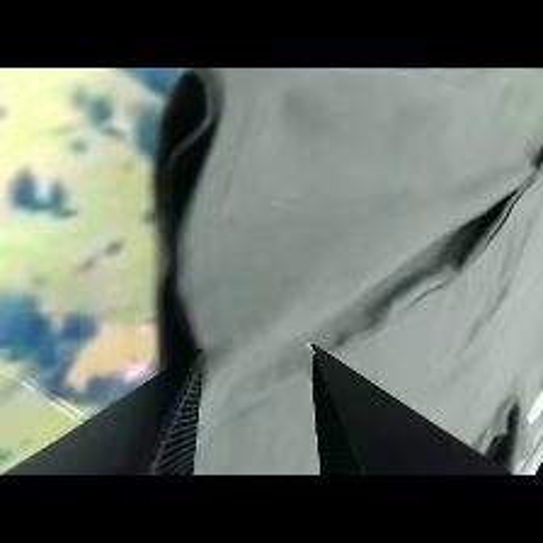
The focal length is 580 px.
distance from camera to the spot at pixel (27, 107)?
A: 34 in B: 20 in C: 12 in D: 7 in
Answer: D
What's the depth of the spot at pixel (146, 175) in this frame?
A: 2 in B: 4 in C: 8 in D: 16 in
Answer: C
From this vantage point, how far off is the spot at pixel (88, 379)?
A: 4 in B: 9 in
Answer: B
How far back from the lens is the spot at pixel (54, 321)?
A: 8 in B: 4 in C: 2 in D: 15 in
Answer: A
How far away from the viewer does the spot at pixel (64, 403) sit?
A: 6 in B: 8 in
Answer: B
